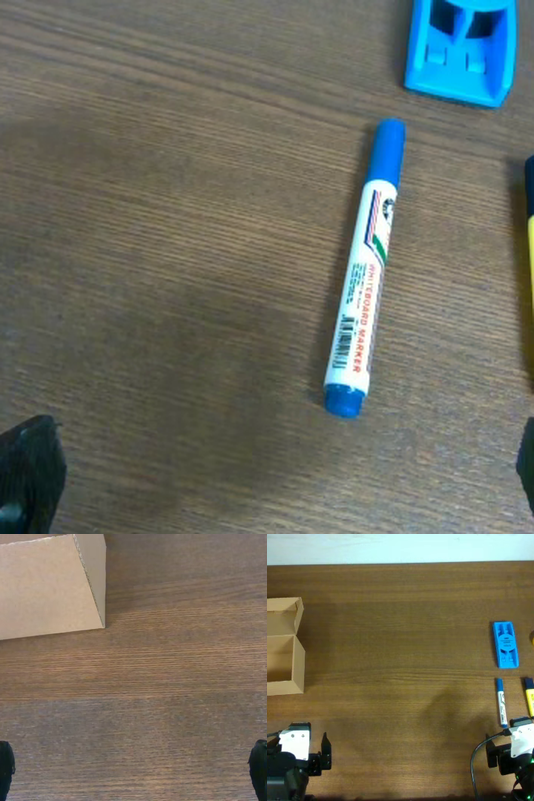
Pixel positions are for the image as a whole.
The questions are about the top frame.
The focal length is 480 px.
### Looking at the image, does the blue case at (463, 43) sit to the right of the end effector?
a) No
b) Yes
b) Yes

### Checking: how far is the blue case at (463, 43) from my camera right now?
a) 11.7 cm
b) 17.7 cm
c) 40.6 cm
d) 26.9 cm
d) 26.9 cm

